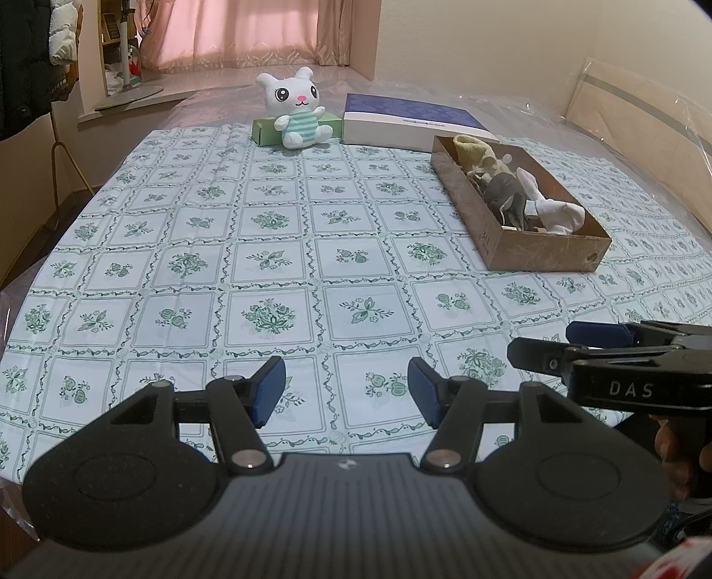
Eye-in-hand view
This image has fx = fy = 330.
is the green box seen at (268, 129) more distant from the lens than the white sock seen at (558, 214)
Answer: Yes
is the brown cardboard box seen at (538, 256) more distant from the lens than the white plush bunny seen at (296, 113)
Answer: No
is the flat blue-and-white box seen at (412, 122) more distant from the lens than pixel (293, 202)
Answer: Yes
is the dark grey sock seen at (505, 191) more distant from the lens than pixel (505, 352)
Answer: Yes
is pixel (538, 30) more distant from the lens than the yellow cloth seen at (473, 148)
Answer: Yes
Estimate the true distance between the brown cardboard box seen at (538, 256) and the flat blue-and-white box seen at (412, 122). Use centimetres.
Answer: About 42.7 centimetres
